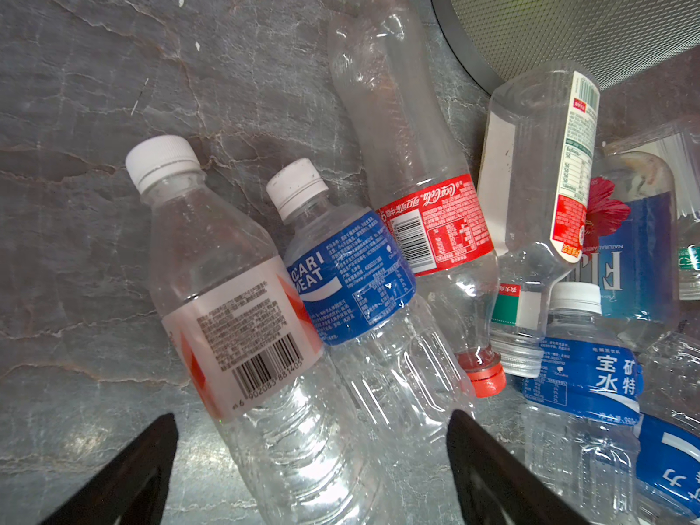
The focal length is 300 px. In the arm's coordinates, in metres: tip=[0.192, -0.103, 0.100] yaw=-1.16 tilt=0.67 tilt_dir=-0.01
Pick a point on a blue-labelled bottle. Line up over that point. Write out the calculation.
Blue-labelled bottle: at (348, 268)
Spot straight below the gripper: (285, 400)
Gap right in the picture ~ 0.030 m
Gap up in the picture ~ 0.054 m
Picture right, in the arm's axes = (cos(yaw), sin(yaw)) = (cos(-1.16), sin(-1.16)) = (0.399, -0.917)
Picture up, in the arm's axes = (-sin(yaw), cos(yaw)) = (0.917, 0.399)
Move = gap right * picture right + gap up * picture up = 0.030 * (0.399, -0.917) + 0.054 * (0.917, 0.399) = (0.061, -0.006) m
Goal = tip + move = (0.192, -0.103) + (0.061, -0.006) = (0.253, -0.109) m
Length of the move = sqrt(0.061**2 + (-0.006)**2) = 0.061 m
Lined up before moving (within 0.02 m)? 0.061 >= 0.02, so no
